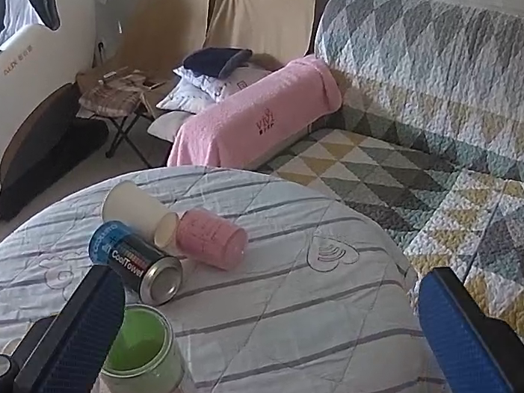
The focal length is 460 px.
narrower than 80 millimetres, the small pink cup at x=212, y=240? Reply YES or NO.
YES
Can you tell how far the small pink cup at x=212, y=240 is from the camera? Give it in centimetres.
52.5
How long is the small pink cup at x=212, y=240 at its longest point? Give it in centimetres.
8.4
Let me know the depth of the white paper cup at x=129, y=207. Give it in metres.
0.581
